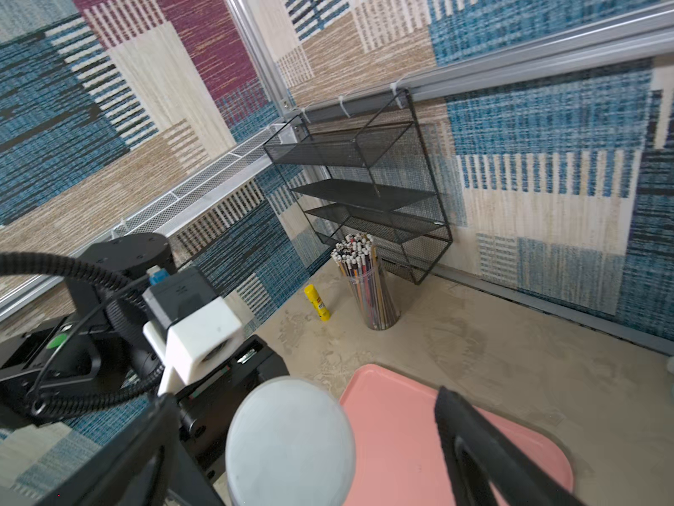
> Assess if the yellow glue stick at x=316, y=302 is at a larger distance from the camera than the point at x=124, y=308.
Yes
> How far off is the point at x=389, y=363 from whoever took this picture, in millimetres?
554 millimetres
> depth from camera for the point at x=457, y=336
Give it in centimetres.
54.3 centimetres
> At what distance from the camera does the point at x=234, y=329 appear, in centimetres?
14.4 centimetres
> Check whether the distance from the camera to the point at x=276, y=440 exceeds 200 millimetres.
No
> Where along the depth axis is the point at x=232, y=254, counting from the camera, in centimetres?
74.9 centimetres
